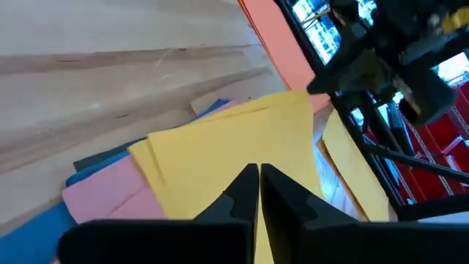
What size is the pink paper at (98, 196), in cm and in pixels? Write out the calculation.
Actual size: about 4.9 cm
Opposite edges: (70, 211), (140, 174)
Size in the image = sqrt((140 - 70)^2 + (211 - 174)^2) = 79 px
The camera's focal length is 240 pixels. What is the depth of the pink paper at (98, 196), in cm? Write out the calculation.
Distance from the camera = focal length * actual size / size in the image = 240 * 4.9 / 79 = 14.9 cm
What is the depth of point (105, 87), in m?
0.184
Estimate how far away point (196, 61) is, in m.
0.293
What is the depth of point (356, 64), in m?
0.267
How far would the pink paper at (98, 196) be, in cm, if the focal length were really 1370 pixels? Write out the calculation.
Distance from the camera = focal length * actual size / size in the image = 1370 * 4.9 / 79 = 85.0 cm
